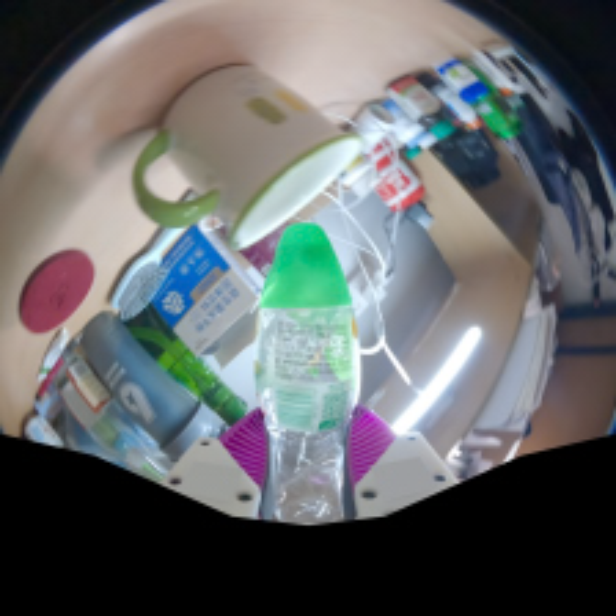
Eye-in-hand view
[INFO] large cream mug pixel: x=243, y=138
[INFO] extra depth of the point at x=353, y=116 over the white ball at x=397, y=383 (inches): no white ball in this image
